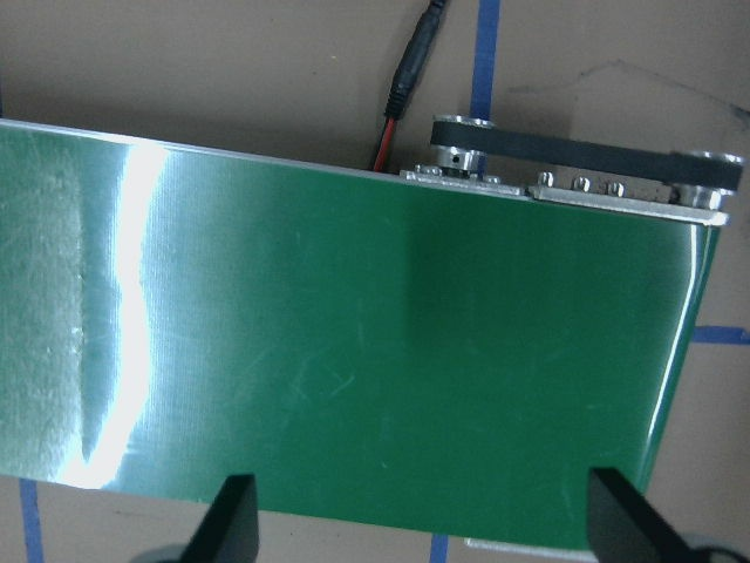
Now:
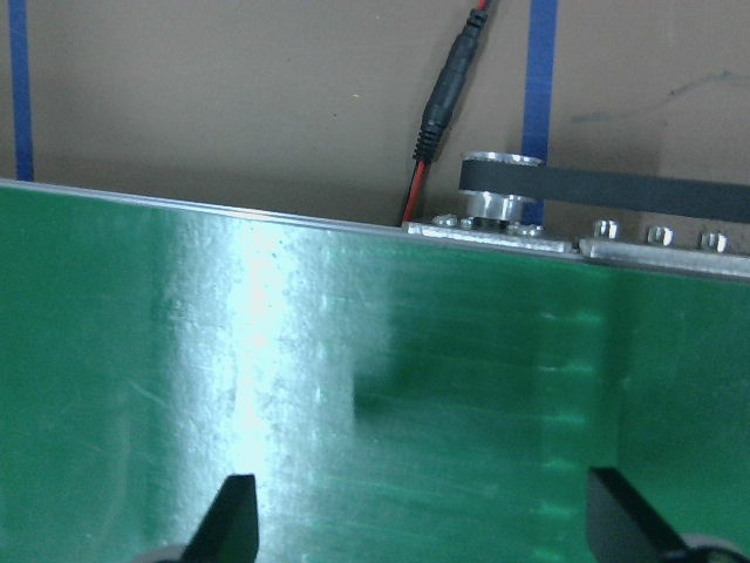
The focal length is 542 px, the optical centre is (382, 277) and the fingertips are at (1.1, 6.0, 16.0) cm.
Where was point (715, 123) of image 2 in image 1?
[610, 99]
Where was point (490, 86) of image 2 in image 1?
[446, 57]
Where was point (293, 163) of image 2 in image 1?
[276, 113]
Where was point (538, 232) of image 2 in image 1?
[499, 180]
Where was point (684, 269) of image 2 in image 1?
[599, 208]
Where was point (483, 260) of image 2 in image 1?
[463, 201]
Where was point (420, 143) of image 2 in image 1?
[390, 103]
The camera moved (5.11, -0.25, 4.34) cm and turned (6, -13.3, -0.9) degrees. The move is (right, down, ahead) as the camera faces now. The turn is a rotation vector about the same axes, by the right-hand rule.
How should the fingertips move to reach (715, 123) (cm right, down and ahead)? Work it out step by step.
Match in image 1: (610, 99)
Lens distortion: small
Without the rotation = (610, 99) rotated by (-6, 13.3, 0.9) degrees = (770, 145)
Disparity in x = 770 - 715 = 55 px
Pixels from centre = 770 - 382 = 388 px
Depth = (focal length * move right - pixels from centre * move ahead) / disparity = (542 * 5.11 - 388 * 4.34) / 55 = (2769.62 - 1683.92) / 55 = 1085.7 / 55 = 19.7 cm
Right of the camera = (x - centre x) * depth / focal length = (715 - 382) * 19.7 / 542 = 12.1 cm
Down from the camera = (y - centre y) * depth / focal length = (123 - 277) * 19.7 / 542 = -5.6 cm
From the fingertips = (right, down, depth) - fingertips = (12.1, -5.6, 19.7) - (1.1, 6.0, 16.0) = (11.0, -11.6, 3.7) cm
Would closing now pinch that exact spot? no
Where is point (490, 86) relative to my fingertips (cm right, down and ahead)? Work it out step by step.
Match in image 1: (446, 57)
Lens distortion: small
Without the rotation = (446, 57) rotated by (-6, 13.3, 0.9) degrees = (578, 113)
Disparity in x = 578 - 490 = 88 px
Pixels from centre = 578 - 382 = 196 px
Depth = (focal length * move right - pixels from centre * move ahead) / disparity = (542 * 5.11 - 196 * 4.34) / 88 = (2769.62 - 850.64) / 88 = 1918.98 / 88 = 21.8 cm
Right of the camera = (x - centre x) * depth / focal length = (490 - 382) * 21.8 / 542 = 4.3 cm
Down from the camera = (y - centre y) * depth / focal length = (86 - 277) * 21.8 / 542 = -7.7 cm
From the fingertips = (right, down, depth) - fingertips = (4.3, -7.7, 21.8) - (1.1, 6.0, 16.0) = (3.2, -13.7, 5.8) cm
Would closing now pinch that exact spot? no
